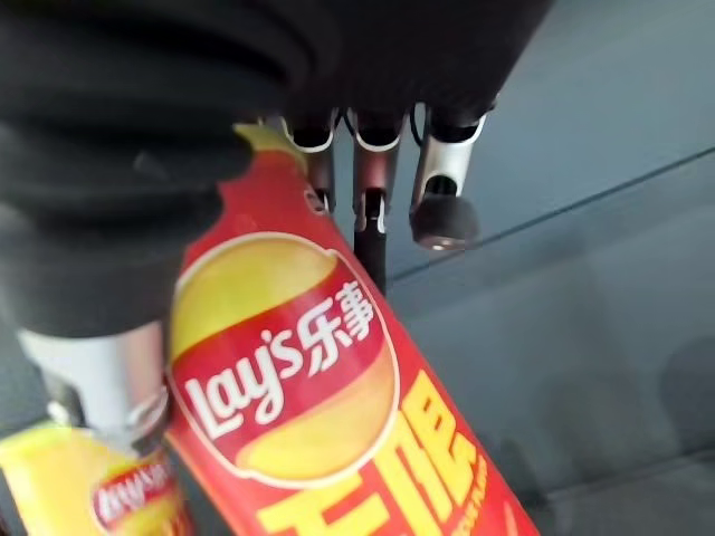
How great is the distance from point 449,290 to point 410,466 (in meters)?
0.23

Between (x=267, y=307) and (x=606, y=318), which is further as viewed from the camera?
(x=606, y=318)

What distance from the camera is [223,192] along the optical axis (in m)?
0.08

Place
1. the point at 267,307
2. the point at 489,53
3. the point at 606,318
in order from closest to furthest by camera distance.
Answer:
the point at 489,53
the point at 267,307
the point at 606,318

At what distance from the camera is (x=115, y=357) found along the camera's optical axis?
0.07 metres

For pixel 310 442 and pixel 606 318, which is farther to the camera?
pixel 606 318

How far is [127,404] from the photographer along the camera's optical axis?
0.07 meters

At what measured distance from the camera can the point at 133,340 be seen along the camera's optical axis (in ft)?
0.22

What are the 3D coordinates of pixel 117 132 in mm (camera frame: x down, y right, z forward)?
(-19, -27, 43)

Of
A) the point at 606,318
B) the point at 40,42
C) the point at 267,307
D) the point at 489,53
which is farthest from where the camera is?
the point at 606,318

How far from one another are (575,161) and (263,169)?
26.8cm

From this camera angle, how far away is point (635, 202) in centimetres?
26.8

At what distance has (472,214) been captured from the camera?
11.5 centimetres

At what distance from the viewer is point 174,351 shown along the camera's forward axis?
0.262ft

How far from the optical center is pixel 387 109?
0.07 meters

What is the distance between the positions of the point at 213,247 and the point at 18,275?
3.6 cm

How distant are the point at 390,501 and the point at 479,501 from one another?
26 mm

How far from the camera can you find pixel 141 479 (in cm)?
15.8

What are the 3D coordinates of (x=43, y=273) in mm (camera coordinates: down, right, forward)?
(-2, -43, 51)

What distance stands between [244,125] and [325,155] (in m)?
0.03

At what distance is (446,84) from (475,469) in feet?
0.30

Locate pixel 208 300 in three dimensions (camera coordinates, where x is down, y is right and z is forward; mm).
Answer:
(4, -30, 80)

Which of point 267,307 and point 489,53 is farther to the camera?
point 267,307
